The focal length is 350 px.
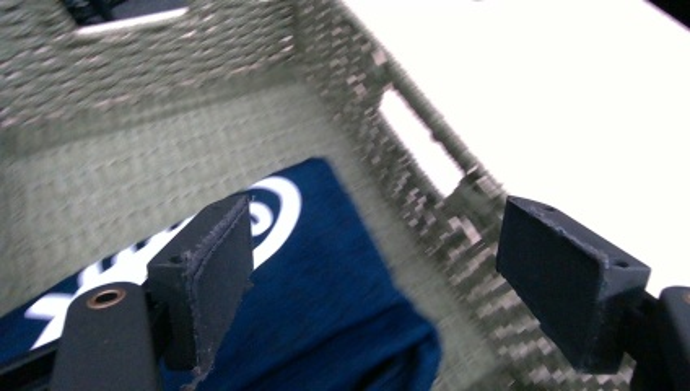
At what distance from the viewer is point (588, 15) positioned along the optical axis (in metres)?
0.49

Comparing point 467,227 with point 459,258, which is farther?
point 459,258

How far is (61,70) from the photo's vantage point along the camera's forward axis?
0.27 metres

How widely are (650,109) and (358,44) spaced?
38.0 cm

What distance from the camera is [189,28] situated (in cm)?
29.2

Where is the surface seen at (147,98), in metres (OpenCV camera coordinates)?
(-0.180, -0.088, 0.319)

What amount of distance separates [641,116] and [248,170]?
43.3 centimetres

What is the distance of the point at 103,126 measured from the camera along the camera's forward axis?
0.30 metres

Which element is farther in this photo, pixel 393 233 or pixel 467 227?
pixel 393 233

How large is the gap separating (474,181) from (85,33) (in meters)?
0.29

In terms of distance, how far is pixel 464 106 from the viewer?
1.208 ft

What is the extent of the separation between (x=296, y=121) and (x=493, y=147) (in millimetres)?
192

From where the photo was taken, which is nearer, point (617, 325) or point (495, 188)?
point (617, 325)

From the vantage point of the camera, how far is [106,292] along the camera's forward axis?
0.06 m

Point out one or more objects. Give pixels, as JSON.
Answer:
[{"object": "cloth", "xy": [326, 277]}]

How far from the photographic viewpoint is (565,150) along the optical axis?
35.4 centimetres

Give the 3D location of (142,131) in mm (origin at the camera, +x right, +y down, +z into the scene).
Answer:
(-174, -55, 302)

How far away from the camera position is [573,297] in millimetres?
72
